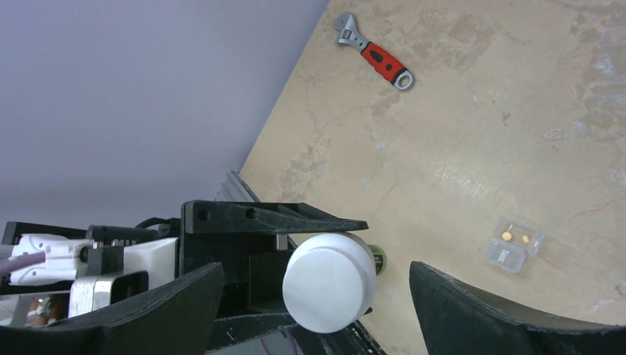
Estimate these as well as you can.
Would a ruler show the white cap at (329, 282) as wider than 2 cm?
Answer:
yep
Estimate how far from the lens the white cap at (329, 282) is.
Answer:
0.150 m
